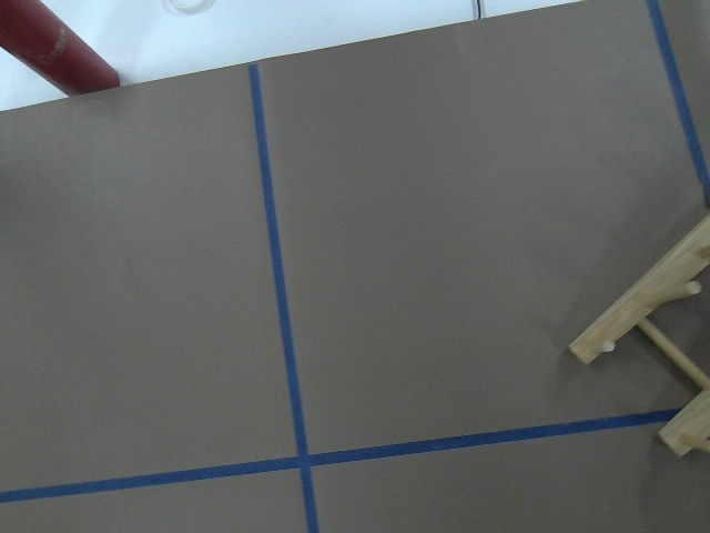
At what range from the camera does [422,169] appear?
49.6cm

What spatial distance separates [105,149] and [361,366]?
1.141 ft

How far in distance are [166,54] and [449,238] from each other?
1.371 feet

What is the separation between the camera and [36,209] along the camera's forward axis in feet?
1.762

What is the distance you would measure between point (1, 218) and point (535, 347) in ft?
1.815

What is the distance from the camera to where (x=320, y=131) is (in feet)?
1.685

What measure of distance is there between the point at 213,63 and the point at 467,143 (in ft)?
1.062

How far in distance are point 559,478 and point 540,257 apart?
19.3 centimetres

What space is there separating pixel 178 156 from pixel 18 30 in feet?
0.607

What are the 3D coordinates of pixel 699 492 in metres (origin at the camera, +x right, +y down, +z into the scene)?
(0.289, 0.188, 0.429)

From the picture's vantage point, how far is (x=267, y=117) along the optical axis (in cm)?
52.2

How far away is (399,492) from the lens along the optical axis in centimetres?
45.7

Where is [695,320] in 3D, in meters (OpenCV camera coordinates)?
(0.298, 0.045, 0.449)

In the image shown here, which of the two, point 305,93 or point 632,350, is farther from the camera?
point 305,93

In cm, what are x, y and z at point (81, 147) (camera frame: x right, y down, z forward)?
(-28.8, -12.8, 54.1)

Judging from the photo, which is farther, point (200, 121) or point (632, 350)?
point (200, 121)

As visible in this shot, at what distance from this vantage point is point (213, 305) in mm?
500

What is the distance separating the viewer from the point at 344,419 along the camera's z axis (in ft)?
1.546

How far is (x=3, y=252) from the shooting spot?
21.03 inches

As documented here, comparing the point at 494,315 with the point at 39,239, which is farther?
the point at 39,239

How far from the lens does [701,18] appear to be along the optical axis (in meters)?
0.486
